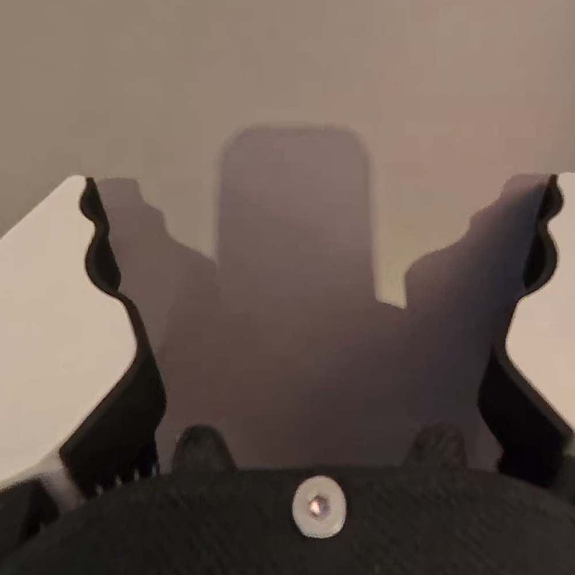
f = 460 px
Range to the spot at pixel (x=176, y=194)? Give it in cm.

14.9 cm

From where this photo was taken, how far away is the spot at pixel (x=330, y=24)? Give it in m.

0.138 m

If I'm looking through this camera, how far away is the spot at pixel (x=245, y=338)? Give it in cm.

14.7 cm

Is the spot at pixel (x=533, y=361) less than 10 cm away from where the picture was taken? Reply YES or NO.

YES

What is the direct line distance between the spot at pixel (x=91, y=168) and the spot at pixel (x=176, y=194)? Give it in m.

0.030 m

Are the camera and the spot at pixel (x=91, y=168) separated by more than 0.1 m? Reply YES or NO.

YES

